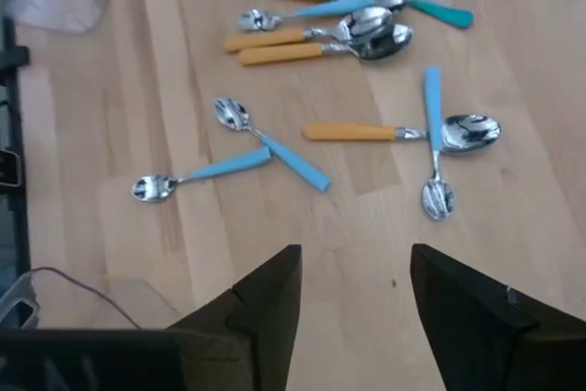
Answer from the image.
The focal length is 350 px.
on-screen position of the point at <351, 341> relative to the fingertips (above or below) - below
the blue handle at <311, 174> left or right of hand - left
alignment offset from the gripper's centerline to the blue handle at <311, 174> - left by 2.1 centimeters, then down by 4.7 centimeters
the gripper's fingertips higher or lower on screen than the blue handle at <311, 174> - lower
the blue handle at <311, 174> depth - 35.4 centimeters
